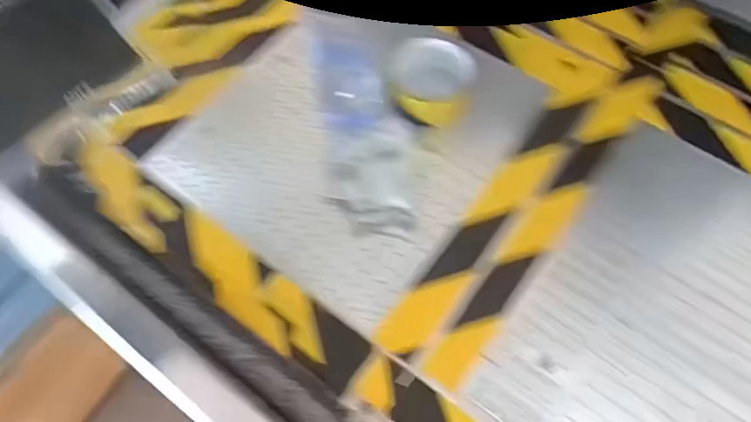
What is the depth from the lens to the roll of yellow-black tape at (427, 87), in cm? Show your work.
Edges: (433, 37), (433, 127)
True size across the line of sight: about 9.2 cm
Size in pixels = 127 - 37 = 90 px
Focal length: about 510 px
Distance = focal length * true size / size in pixels = 510 * 9.2 / 90 = 52.1 cm
